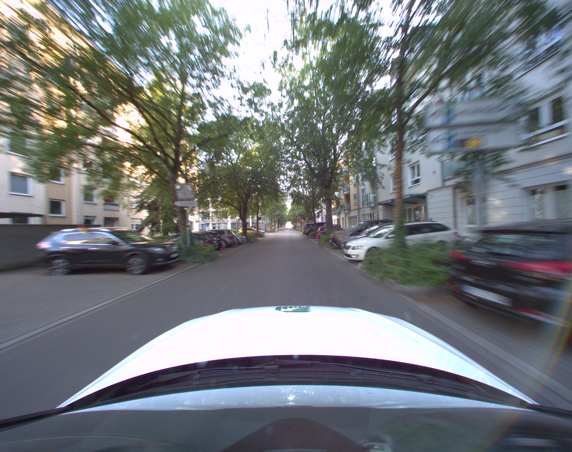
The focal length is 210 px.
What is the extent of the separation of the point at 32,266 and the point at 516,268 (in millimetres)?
15226

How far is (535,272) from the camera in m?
2.51

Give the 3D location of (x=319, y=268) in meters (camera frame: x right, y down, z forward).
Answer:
(1.05, 1.58, 7.72)

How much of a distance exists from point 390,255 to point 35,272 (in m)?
12.6

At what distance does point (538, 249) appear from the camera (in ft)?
8.62

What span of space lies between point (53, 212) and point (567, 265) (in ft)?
97.6

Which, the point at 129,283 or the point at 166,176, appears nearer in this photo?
the point at 129,283

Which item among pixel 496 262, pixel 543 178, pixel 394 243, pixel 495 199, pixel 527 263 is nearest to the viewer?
pixel 527 263

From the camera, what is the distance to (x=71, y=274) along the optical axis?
7.80 metres

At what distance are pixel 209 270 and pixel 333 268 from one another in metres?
4.65

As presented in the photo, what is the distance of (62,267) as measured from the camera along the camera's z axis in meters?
7.68

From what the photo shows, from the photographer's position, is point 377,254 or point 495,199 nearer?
point 377,254

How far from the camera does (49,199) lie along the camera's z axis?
1748cm

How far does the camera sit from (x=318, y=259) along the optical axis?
9905mm

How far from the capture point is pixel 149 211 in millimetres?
24324

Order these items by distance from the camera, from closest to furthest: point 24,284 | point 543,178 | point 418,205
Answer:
point 24,284 → point 543,178 → point 418,205

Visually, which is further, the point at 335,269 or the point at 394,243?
the point at 335,269

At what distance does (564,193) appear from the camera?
7240mm

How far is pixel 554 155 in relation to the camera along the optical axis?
7.22 metres

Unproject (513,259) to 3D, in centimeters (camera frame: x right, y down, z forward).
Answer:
(293, 45, 281)

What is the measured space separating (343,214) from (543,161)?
2883cm

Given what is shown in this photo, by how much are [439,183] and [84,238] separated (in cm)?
1834

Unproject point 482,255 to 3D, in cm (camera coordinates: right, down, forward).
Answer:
(282, 44, 313)
